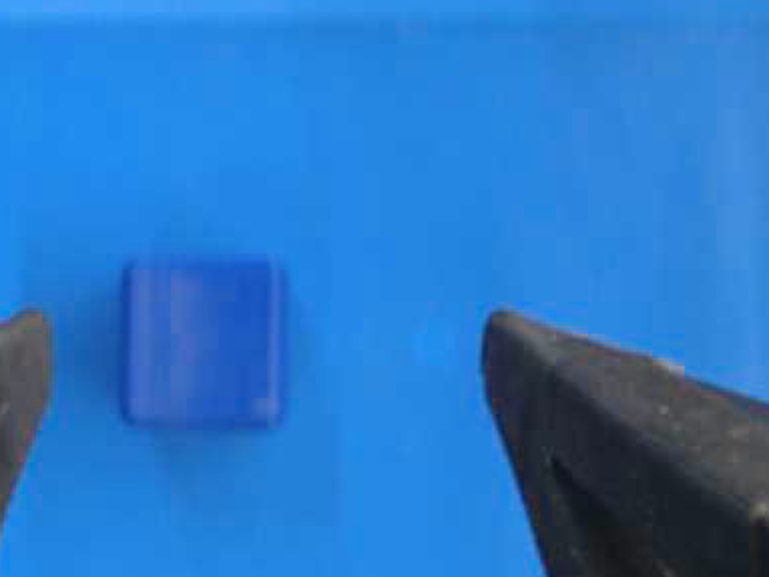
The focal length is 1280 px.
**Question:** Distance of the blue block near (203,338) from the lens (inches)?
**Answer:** 12 inches

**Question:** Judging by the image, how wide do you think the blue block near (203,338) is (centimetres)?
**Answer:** 4 centimetres

